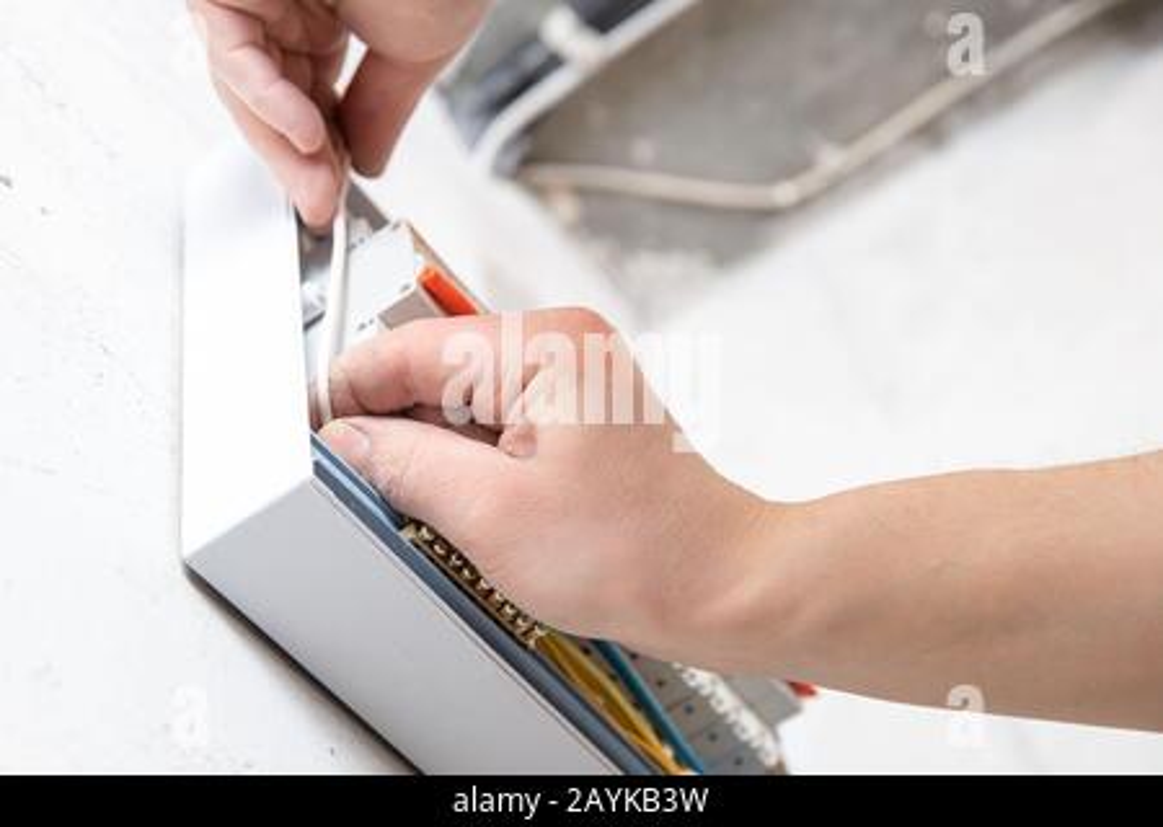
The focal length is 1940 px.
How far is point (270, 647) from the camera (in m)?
0.750
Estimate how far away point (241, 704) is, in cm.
71.4
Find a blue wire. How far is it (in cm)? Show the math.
Position in the image: (649, 704)
Endpoints: (600, 642), (704, 774)
Apparent span = sqrt((704 - 600)^2 + (774 - 642)^2) = 168 px
Actual span: about 7.0 cm
Depth = focal length * actual span / apparent span = 1940 * 7.0 / 168 = 80.8 cm
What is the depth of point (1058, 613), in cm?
66.7
